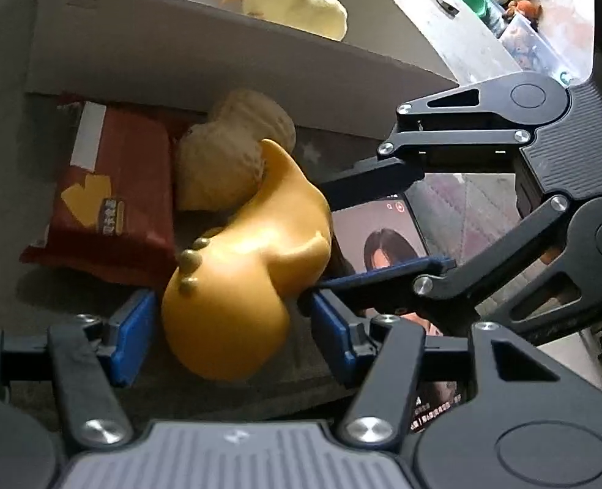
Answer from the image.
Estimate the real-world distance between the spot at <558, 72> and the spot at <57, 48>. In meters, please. 2.47 m.
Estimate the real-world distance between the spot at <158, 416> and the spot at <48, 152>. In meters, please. 0.12 m.
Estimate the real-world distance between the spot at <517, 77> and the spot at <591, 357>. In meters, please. 2.11 m.
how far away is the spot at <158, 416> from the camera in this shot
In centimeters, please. 15 cm.
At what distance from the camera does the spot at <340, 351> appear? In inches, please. 5 in.
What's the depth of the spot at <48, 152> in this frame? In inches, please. 7 in.
